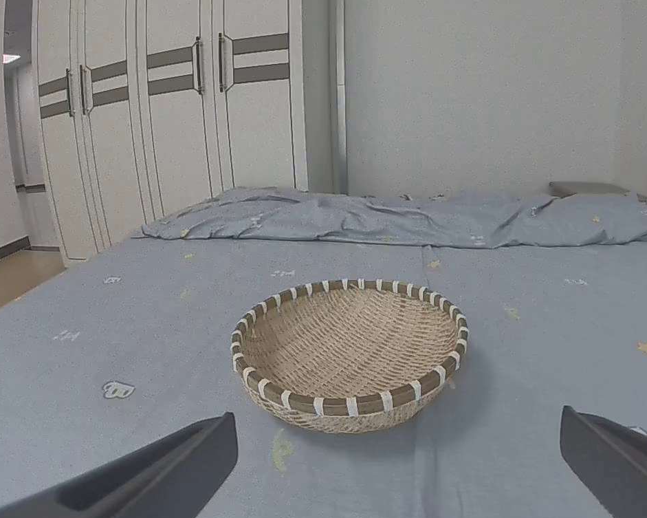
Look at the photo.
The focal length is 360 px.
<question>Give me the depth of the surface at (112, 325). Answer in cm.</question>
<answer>60.7 centimeters from the camera.</answer>
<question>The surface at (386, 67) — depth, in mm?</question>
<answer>Approximately 1686 millimeters.</answer>
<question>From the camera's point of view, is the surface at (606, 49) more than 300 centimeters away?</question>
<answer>No</answer>
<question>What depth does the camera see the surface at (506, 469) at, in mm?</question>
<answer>The camera is 278 millimeters from the surface at (506, 469).</answer>
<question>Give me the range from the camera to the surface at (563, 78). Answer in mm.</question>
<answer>The camera is 1472 millimeters from the surface at (563, 78).</answer>
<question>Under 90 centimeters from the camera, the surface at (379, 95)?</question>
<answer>No</answer>
